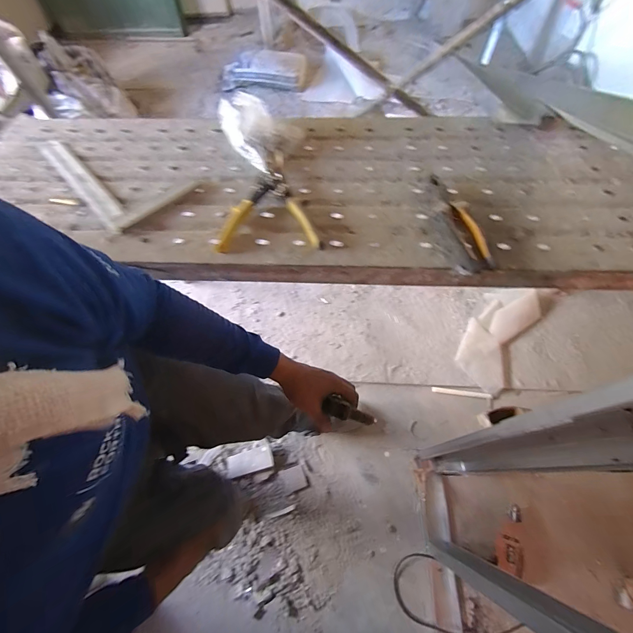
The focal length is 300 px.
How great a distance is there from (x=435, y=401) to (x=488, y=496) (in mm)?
341

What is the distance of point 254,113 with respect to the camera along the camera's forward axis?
0.575 meters

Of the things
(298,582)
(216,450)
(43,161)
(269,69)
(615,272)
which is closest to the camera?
(615,272)

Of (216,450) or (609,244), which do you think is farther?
(216,450)

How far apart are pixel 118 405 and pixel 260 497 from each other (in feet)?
3.582

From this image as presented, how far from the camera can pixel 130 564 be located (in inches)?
19.31

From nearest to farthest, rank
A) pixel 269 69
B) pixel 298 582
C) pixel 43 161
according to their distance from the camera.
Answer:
pixel 43 161, pixel 298 582, pixel 269 69

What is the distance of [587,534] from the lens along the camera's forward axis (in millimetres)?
1009

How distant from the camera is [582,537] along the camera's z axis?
1.010 m

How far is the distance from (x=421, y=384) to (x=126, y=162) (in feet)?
3.881

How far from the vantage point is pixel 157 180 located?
565mm

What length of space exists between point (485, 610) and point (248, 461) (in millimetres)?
850

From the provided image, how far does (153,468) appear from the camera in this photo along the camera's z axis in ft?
1.600

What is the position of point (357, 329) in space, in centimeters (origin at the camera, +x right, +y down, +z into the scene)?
(18.5, 5.7, 135.6)

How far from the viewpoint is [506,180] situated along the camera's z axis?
543 millimetres

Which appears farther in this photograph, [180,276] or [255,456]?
[255,456]

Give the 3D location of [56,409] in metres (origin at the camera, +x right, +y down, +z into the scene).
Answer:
(-0.112, 0.040, 0.129)

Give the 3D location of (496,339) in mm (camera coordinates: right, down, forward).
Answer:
(778, 98, 1300)

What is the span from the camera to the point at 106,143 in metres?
0.615

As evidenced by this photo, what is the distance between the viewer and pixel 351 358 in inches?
50.75

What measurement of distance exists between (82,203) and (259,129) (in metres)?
0.343

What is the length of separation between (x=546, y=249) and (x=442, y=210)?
168mm
